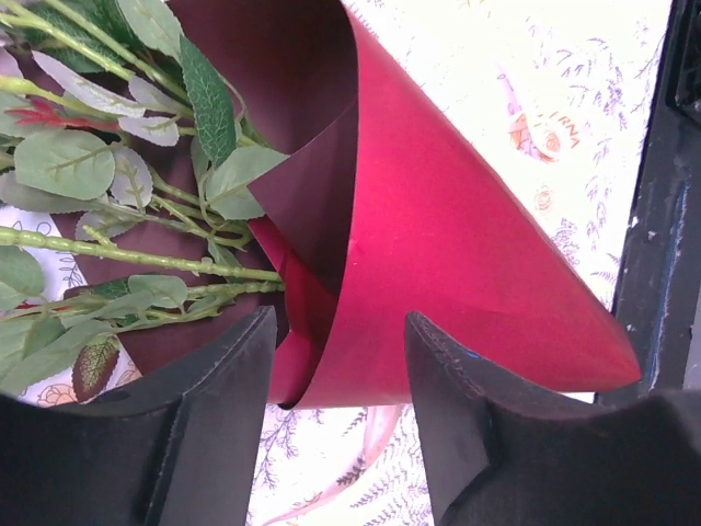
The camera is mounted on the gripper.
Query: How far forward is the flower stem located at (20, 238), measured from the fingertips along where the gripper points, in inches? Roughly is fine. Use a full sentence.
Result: The remaining forward travel before the fingers are even with the flower stem located at (20, 238) is 1 inch.
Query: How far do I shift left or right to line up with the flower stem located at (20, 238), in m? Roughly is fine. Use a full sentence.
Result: Taken left-right from the claw, the flower stem located at (20, 238) is located 0.12 meters left.
